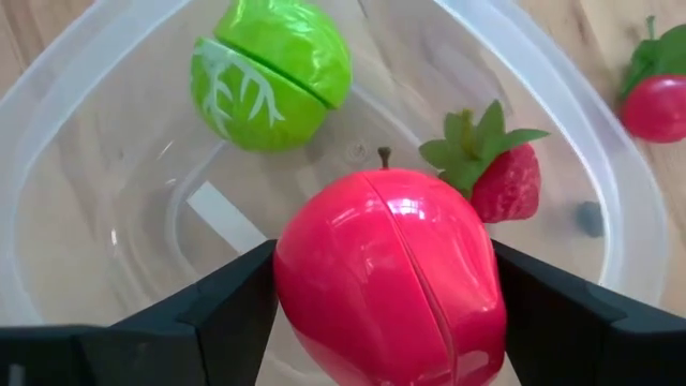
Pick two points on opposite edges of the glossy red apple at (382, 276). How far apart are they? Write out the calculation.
True size: about 5.1 cm
Opposite edges: (276, 276), (496, 276)
Apparent size = 496 - 276 = 220 px
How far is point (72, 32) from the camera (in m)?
0.141
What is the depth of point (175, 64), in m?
0.141
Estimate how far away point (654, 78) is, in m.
0.133
